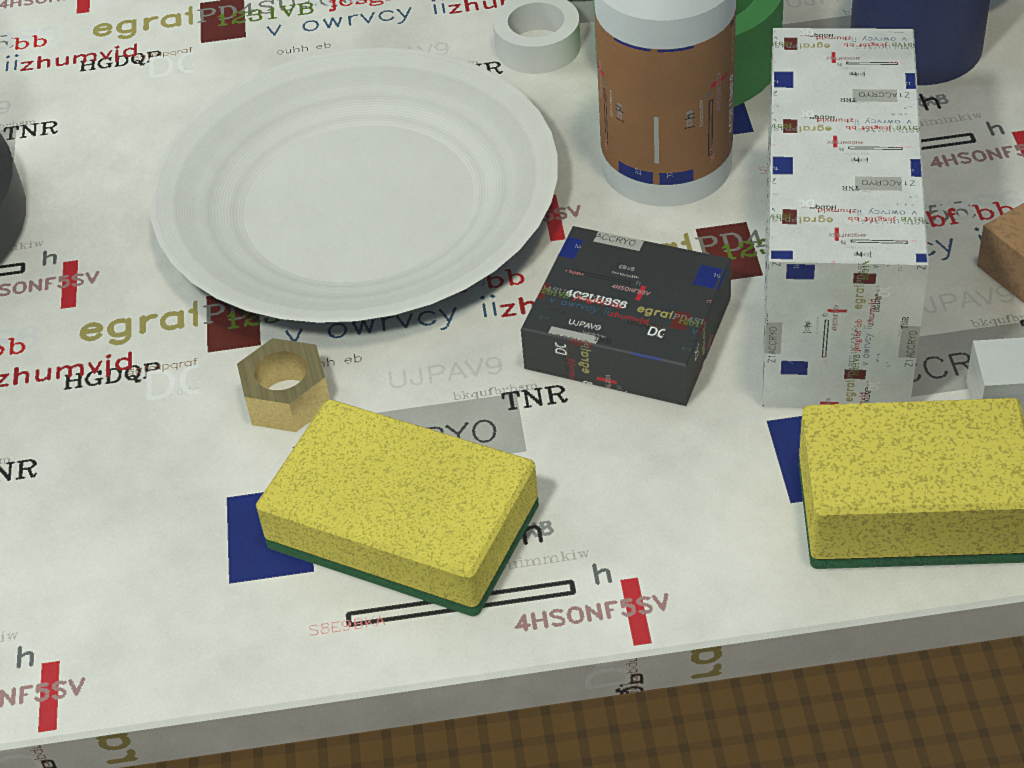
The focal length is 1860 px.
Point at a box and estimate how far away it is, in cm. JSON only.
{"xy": [843, 218], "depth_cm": 81.0}
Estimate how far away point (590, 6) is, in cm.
106.4
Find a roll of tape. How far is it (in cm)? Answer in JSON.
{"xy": [536, 48], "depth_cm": 103.1}
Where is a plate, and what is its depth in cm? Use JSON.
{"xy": [353, 184], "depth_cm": 98.6}
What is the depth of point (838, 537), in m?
0.785
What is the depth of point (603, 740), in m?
1.695
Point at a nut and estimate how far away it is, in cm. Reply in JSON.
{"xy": [275, 370], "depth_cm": 89.2}
